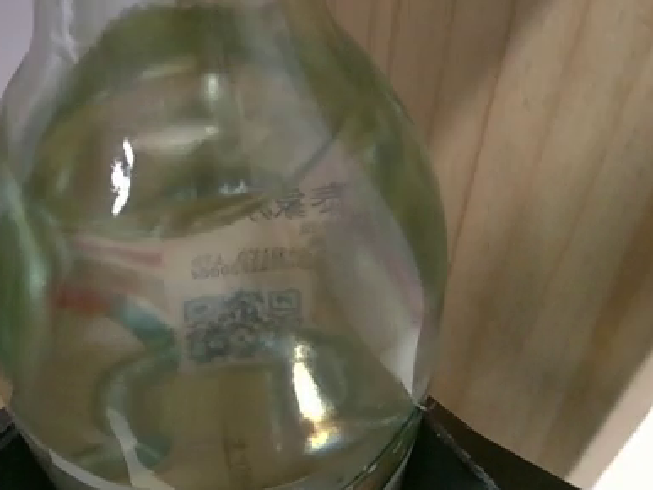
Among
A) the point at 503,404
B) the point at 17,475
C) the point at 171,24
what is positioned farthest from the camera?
the point at 503,404

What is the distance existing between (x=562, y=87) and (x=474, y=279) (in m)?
0.05

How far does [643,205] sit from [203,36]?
0.07 metres

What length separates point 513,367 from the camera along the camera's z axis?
138mm

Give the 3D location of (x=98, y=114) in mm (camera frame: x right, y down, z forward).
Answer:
(-25, -14, 72)

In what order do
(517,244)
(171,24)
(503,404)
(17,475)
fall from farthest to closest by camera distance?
1. (503,404)
2. (517,244)
3. (17,475)
4. (171,24)

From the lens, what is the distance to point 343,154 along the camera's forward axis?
3.08 inches

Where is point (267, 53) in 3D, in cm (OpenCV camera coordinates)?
(-0.7, -2.1, 7.4)

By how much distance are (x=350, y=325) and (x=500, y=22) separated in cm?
5.8

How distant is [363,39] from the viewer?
146 mm

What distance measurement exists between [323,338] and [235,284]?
0.01 meters

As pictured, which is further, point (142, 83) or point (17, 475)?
point (17, 475)

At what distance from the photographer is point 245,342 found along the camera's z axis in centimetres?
7.5

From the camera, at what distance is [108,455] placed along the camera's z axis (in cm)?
7.6

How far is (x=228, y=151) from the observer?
2.87 inches

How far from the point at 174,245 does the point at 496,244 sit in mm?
75

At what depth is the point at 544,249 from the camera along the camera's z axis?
11.8 cm

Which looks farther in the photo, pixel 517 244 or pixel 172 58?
pixel 517 244

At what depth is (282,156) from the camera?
0.07 metres

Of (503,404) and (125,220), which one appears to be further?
(503,404)

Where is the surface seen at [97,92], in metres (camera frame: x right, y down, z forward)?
(-0.025, -0.017, 0.072)

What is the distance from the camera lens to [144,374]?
73mm

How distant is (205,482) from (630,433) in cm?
9.2
